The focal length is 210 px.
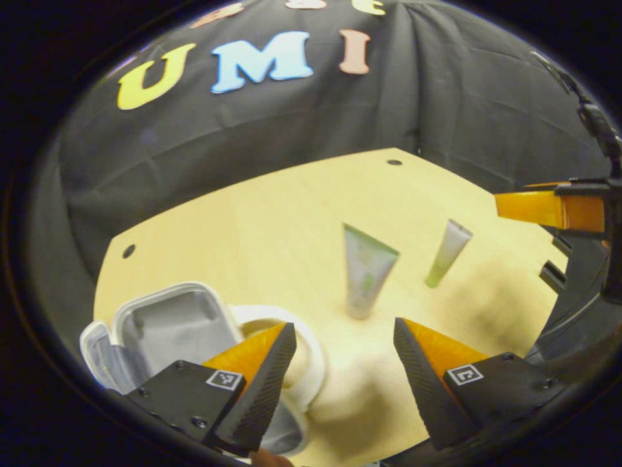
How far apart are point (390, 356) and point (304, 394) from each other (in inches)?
4.85

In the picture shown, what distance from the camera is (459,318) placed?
230 millimetres

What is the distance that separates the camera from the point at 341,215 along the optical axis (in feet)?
1.466

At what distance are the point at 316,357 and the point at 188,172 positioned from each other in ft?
2.712

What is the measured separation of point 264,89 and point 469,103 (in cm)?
81.4

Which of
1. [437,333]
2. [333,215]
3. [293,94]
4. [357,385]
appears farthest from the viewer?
[293,94]

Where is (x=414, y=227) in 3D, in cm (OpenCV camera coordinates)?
(21.4, -1.4, 39.2)

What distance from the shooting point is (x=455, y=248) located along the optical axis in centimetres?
21.2

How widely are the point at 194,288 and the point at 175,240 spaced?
0.880ft

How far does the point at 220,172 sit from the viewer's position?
2.430ft

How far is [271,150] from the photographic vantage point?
2.475 feet

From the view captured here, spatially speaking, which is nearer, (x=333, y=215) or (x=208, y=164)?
(x=333, y=215)

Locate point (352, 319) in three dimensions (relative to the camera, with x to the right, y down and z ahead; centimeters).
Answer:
(5.6, 13.8, 26.4)

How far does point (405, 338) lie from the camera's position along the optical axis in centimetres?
10.2

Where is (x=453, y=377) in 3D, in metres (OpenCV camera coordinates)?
(0.052, 0.064, 0.047)

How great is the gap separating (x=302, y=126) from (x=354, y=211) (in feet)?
1.748

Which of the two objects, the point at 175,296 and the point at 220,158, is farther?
the point at 220,158

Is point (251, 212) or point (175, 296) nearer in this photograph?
point (175, 296)

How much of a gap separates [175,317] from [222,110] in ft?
2.545

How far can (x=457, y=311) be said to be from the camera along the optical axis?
0.790 ft

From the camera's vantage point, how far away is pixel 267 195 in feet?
1.795

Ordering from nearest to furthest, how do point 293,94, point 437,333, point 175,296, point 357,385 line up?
point 437,333, point 357,385, point 175,296, point 293,94

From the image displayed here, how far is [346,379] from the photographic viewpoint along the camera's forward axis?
0.195m
